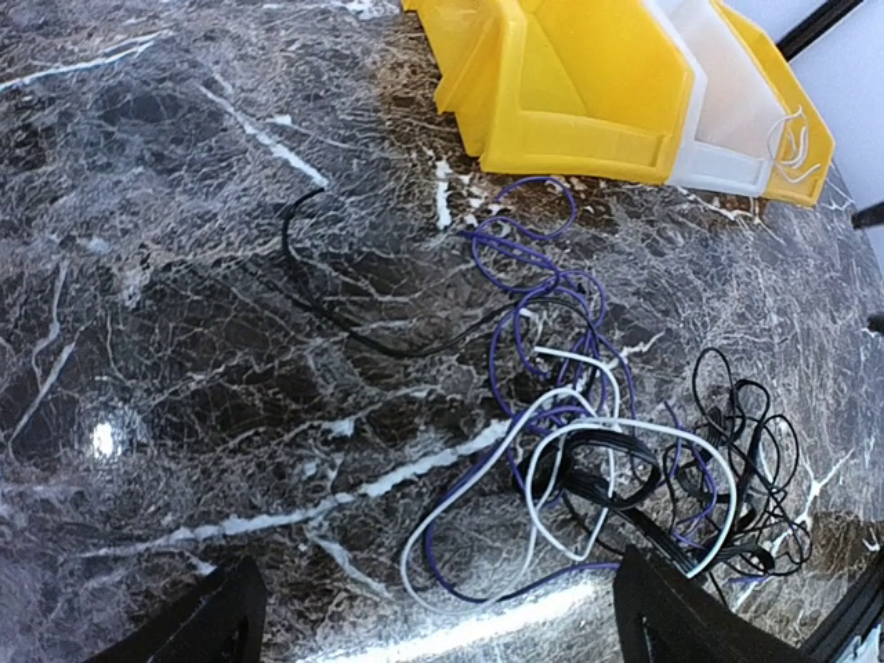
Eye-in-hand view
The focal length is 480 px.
Prompt: How far does the hand need to go straight ahead to be even with the yellow bin seen at (x=557, y=86)? Reply in plain English.
Response: About 24.4 cm along the axis.

Prompt: how far left right up down to get on the yellow bin seen at (x=557, y=86)
Reply in plain English.
Response: The move is 7.7 cm right and 12.2 cm up.

